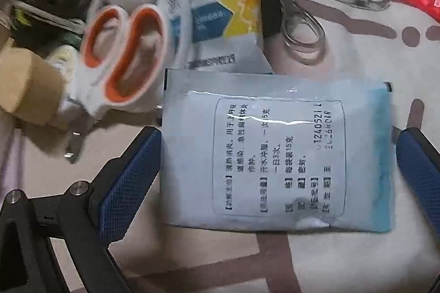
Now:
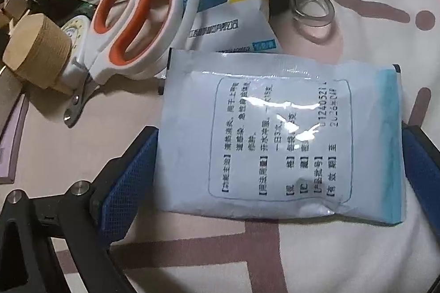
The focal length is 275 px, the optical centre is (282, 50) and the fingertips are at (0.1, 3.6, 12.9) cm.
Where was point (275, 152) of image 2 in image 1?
[274, 173]
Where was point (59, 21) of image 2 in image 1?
[43, 48]
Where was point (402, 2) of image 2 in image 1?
[387, 18]
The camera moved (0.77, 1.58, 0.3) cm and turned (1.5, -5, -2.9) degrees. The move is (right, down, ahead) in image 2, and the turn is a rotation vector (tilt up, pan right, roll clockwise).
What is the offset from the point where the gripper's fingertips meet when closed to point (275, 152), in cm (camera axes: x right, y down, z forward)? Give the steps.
Match in image 1: (274, 173)
Lens distortion: too large to triangulate
Estimated depth: about 8.5 cm
Right of the camera = (x - centre x) * depth / focal length = (275 - 282) * 8.5 / 275 = -0.2 cm
Down from the camera = (y - centre y) * depth / focal length = (152 - 50) * 8.5 / 275 = 3.2 cm
Offset = (right, down, depth) - fingertips = (-0.2, 3.2, 8.5) - (0.1, 3.6, 12.9) = (-0.3, -0.4, -4.4) cm
Would closing now pinch that exact spot? maybe
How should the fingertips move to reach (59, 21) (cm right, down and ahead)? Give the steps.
Match in image 1: (43, 48)
Lens distortion: too large to triangulate
Estimated depth: about 14.5 cm
Right of the camera: about -15.7 cm
Down from the camera: about -2.1 cm
Offset = (right, down, depth) - fingertips = (-15.7, -2.1, 14.5) - (0.1, 3.6, 12.9) = (-15.8, -5.7, 1.6) cm
Would closing now pinch that exact spot? no
